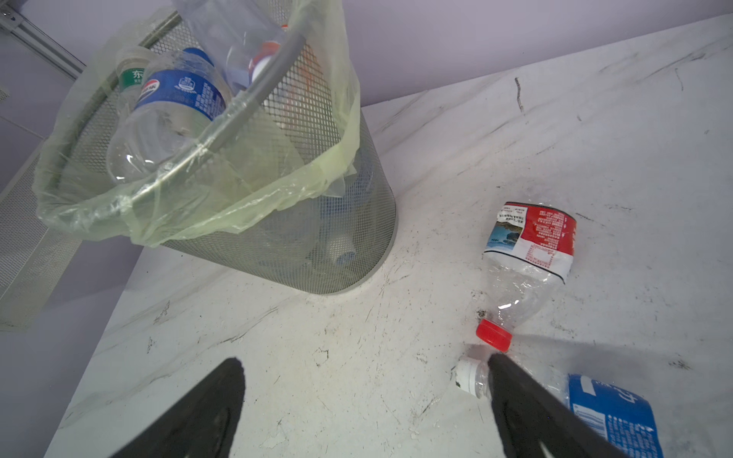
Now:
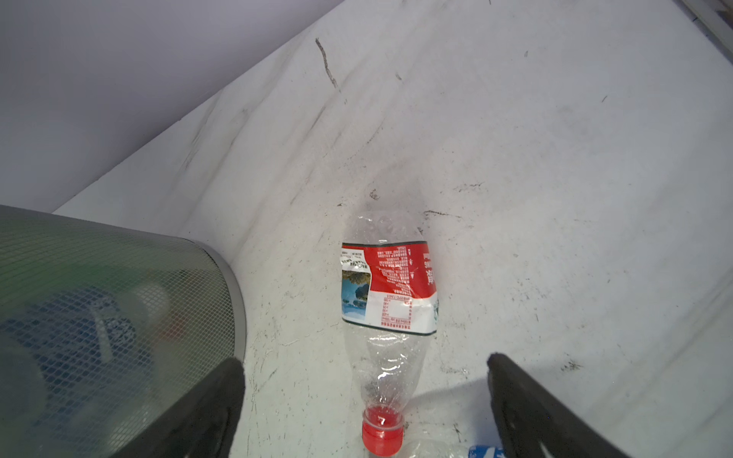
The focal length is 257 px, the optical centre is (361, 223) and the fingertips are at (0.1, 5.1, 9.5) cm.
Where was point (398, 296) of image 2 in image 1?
[543, 247]
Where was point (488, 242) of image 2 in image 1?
[626, 250]
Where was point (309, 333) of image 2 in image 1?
[443, 261]
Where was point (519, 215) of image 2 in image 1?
[663, 241]
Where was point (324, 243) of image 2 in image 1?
[477, 207]
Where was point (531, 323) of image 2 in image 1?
[649, 320]
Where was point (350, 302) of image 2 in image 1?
[500, 240]
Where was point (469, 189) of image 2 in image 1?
[619, 209]
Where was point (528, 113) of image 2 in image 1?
[696, 173]
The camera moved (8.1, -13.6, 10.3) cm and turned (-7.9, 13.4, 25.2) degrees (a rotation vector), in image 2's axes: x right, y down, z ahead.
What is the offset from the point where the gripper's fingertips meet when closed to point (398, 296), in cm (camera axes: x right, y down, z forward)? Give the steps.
Same point in image 1: (543, 247)
Lens distortion: small
With the camera's turn undone = (543, 247) rotated by (7.9, -13.4, -25.2) degrees = (454, 152)
Shift in y = 152 - 296 = -144 px
Pixels from centre = 152 - 223 = -71 px
Depth = (focal length * move down - pixels from centre * move ahead) / shift = (257 * (-13.6) - (-71) * 10.3) / (-144) = (-3495.2 - (-731.3)) / (-144) = -2763.9 / (-144) = 19.2 cm
Right of the camera ~ 2.7 cm
Down from the camera ~ 5.1 cm
Offset = (right, down, depth) - fingertips = (2.7, 5.1, 19.2) - (0.1, 5.1, 9.5) = (2.6, 0.0, 9.7) cm
Between the fingers? no
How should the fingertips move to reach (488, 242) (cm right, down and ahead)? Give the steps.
Same point in image 1: (626, 250)
Lens distortion: small
With the camera's turn undone = (626, 250) rotated by (7.9, -13.4, -25.2) degrees = (512, 128)
Shift in y = 128 - 242 = -114 px
Pixels from centre = 128 - 223 = -95 px
Depth = (focal length * move down - pixels from centre * move ahead) / shift = (257 * (-13.6) - (-95) * 10.3) / (-114) = (-3495.2 - (-978.5)) / (-114) = -2516.7 / (-114) = 22.1 cm
Right of the camera = (x - centre x) * depth / focal length = (488 - 361) * 22.1 / 257 = 10.9 cm
Down from the camera = (y - centre y) * depth / focal length = (242 - 223) * 22.1 / 257 = 1.6 cm
Offset = (right, down, depth) - fingertips = (10.9, 1.6, 22.1) - (0.1, 5.1, 9.5) = (10.8, -3.5, 12.6) cm
Between the fingers? no
